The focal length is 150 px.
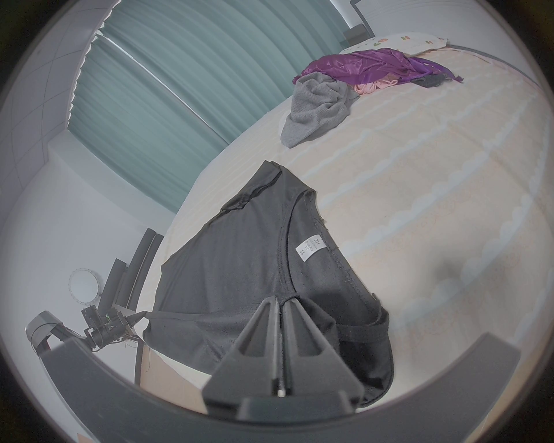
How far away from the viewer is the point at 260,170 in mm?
334

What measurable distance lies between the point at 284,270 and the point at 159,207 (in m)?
2.755

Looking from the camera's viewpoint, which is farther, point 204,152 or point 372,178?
point 204,152

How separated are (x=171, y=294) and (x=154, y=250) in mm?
2087

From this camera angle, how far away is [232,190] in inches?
17.16

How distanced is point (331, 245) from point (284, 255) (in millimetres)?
56

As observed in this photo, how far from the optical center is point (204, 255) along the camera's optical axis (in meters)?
0.315

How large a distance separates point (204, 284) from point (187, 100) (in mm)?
1752

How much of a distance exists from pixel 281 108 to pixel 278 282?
0.940m

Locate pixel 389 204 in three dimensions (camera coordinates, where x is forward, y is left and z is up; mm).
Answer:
(135, -120, 18)

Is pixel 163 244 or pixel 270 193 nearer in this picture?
pixel 270 193

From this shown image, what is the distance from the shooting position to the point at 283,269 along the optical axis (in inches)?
6.59

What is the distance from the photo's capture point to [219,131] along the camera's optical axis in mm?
1402

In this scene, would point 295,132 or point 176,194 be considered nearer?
point 295,132

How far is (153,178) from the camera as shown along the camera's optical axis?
1.723 m

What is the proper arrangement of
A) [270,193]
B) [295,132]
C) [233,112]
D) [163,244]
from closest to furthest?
1. [270,193]
2. [295,132]
3. [163,244]
4. [233,112]

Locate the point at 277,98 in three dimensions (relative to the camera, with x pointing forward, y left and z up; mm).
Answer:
(1196, -2, 1192)

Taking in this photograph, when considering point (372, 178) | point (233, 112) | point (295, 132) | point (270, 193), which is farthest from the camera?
point (233, 112)

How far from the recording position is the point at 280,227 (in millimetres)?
215

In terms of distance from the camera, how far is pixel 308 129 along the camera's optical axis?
0.948 feet

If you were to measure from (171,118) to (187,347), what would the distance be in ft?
6.385

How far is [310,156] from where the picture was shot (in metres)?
0.275

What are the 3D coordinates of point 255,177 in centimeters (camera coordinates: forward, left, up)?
(33.3, 4.9, 10.2)
